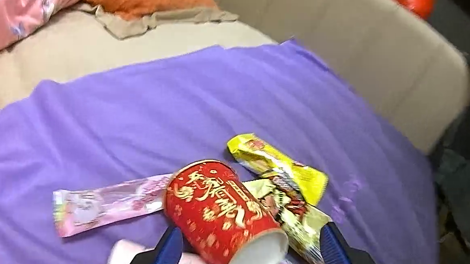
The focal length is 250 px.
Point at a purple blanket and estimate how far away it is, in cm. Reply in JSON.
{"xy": [115, 125], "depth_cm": 25.1}
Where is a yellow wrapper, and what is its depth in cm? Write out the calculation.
Location: (251, 151)
Endpoints: (230, 139), (323, 192)
Size in the image = sqrt((323 - 230)^2 + (192 - 139)^2) = 107 px
Real size ≈ 12.8 cm
Depth = focal length * real size / size in the image = 250 * 12.8 / 107 = 29.9 cm
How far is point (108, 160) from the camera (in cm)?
21.5
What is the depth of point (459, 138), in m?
0.501
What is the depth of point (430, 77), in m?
0.549
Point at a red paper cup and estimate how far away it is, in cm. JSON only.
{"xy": [235, 235], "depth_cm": 14.3}
